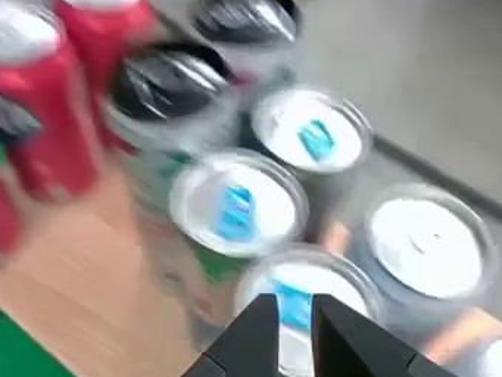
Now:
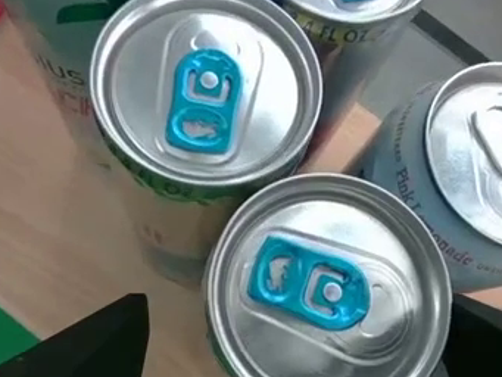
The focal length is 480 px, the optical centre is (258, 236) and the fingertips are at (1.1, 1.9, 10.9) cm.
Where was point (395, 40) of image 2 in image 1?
[353, 181]
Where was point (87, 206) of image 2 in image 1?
[146, 309]
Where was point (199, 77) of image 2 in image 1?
[233, 200]
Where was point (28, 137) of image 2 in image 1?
[109, 262]
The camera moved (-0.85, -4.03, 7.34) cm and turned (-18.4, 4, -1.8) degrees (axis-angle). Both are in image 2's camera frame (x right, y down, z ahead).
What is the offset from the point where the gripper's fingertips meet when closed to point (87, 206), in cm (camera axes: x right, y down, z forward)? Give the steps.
Same point in image 1: (146, 309)
Lens distortion: small
Corrected for the turn = (146, 309) rotated by (18.4, -4, 1.8) degrees = (109, 149)
Disparity in y = 149 - 206 = -57 px
Pixels from centre = 149 - 236 = -87 px
Depth = (focal length * move down - pixels from centre * move ahead) / disparity = (480 * (-4.03) - (-87) * 7.34) / (-57) = (-1934.4 - (-638.58)) / (-57) = -1295.82 / (-57) = 22.7 cm
Right of the camera = (x - centre x) * depth / focal length = (87 - 258) * 22.7 / 480 = -8.1 cm
Down from the camera = (y - centre y) * depth / focal length = (206 - 236) * 22.7 / 480 = -1.4 cm
From the fingertips = (right, down, depth) - fingertips = (-8.1, -1.4, 22.7) - (1.1, 1.9, 10.9) = (-9.2, -3.3, 11.8) cm
Between the fingers? no
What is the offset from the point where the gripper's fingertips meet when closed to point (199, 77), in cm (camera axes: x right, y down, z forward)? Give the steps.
Same point in image 1: (233, 200)
Lens distortion: small
Corrected for the turn = (233, 200) rotated by (18.4, -4, 1.8) degrees = (199, 33)
Disparity in y = 33 - 77 = -44 px
Pixels from centre = 33 - 236 = -203 px
Depth = (focal length * move down - pixels from centre * move ahead) / disparity = (480 * (-4.03) - (-203) * 7.34) / (-44) = (-1934.4 - (-1490.02)) / (-44) = -444.38 / (-44) = 10.1 cm
Right of the camera = (x - centre x) * depth / focal length = (199 - 258) * 10.1 / 480 = -1.2 cm
Down from the camera = (y - centre y) * depth / focal length = (77 - 236) * 10.1 / 480 = -3.3 cm
From the fingertips = (right, down, depth) - fingertips = (-1.2, -3.3, 10.1) - (1.1, 1.9, 10.9) = (-2.3, -5.2, -0.8) cm
Between the fingers? no
